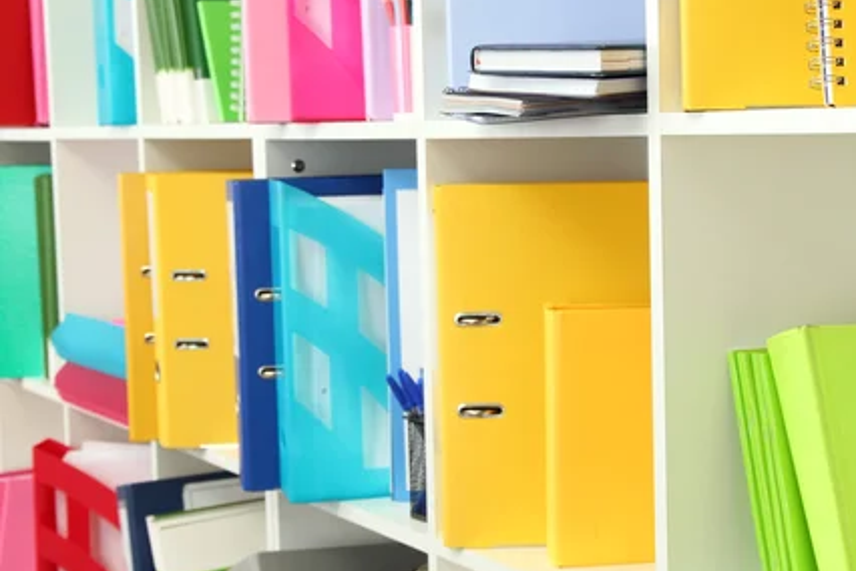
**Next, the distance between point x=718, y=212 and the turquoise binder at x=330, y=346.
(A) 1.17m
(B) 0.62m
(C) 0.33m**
B

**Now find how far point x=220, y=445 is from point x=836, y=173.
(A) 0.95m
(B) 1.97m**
A

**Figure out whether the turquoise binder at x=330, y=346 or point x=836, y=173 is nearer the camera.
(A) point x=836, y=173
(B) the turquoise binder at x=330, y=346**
A

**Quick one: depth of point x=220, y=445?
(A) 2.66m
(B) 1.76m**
A

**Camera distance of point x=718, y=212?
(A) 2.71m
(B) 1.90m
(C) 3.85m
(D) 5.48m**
B

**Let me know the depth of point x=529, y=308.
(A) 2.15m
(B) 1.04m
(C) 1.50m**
A

